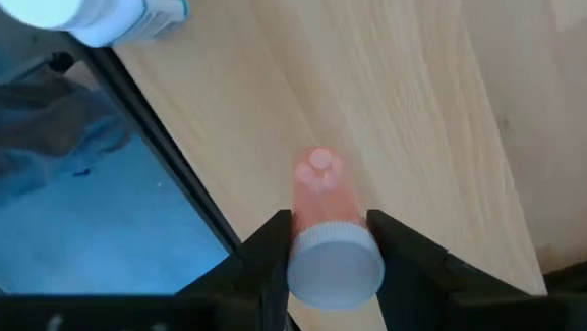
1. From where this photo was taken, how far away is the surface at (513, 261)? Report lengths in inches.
roughly 9 inches
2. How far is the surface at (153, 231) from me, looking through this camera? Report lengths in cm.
roughly 135 centimetres
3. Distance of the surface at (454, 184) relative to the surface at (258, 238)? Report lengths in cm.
roughly 18 centimetres
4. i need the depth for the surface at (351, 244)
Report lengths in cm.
roughly 8 centimetres
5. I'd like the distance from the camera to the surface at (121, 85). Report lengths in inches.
roughly 10 inches
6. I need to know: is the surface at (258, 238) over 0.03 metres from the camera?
yep
